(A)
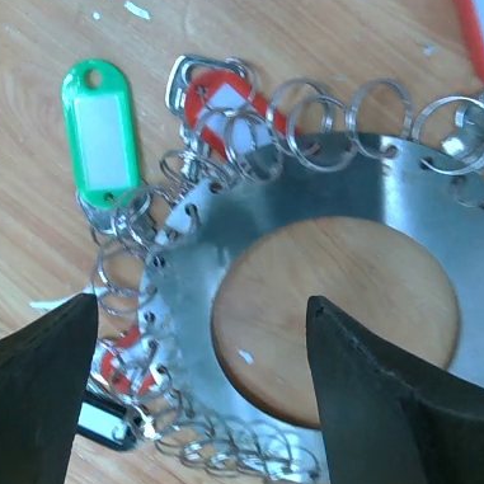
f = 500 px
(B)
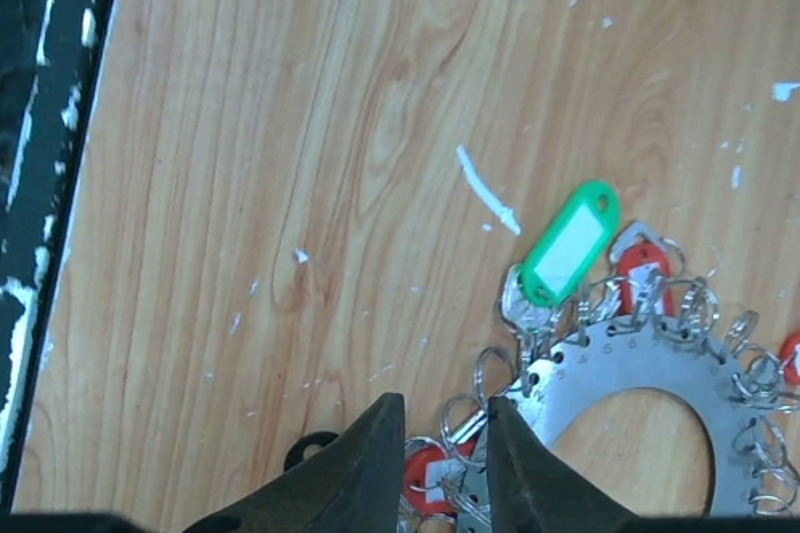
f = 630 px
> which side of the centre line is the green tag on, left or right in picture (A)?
left
